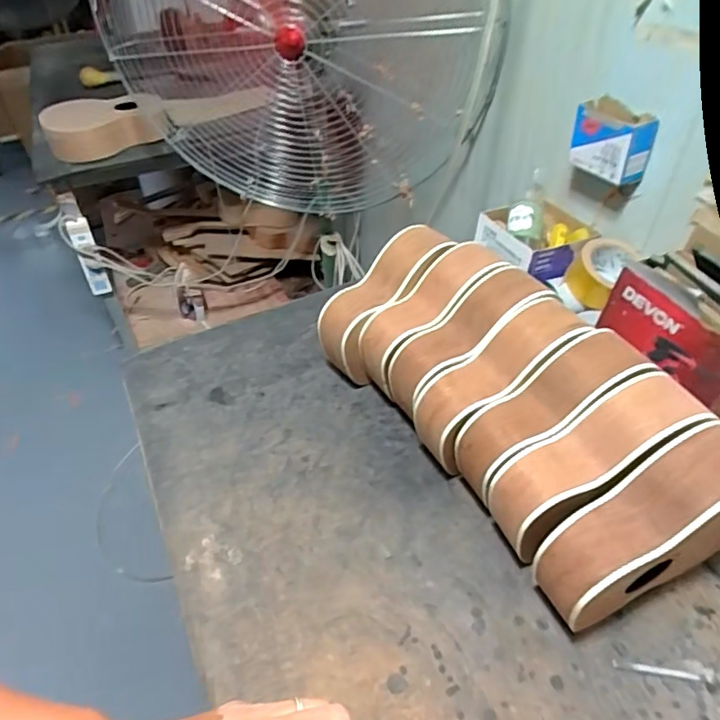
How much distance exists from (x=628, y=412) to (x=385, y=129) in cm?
83.8

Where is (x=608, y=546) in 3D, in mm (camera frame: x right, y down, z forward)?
(218, 164, 474)

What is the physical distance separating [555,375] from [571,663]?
0.934 ft

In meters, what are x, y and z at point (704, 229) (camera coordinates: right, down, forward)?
(0.467, -0.177, 0.729)

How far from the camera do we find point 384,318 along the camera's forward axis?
699 millimetres

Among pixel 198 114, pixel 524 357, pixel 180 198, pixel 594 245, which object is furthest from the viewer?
pixel 180 198

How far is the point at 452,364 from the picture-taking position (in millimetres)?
631

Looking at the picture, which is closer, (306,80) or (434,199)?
(306,80)

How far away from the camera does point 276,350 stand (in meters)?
0.841

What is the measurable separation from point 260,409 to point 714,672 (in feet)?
1.912

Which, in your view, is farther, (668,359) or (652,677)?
(668,359)

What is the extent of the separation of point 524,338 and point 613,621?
30.6 centimetres

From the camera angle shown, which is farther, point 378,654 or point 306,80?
point 306,80

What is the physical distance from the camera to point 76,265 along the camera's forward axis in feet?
8.213

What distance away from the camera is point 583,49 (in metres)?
0.857

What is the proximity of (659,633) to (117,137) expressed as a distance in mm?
1462

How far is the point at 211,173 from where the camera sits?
4.190 ft

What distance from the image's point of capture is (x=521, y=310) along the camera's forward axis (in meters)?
0.626

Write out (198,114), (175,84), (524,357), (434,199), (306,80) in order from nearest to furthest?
(524,357)
(306,80)
(434,199)
(198,114)
(175,84)

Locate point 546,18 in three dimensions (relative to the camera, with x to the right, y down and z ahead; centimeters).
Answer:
(31.2, -57.3, 90.5)

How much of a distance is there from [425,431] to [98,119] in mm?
1232

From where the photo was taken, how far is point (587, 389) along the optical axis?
0.564m

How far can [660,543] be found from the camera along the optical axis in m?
0.470
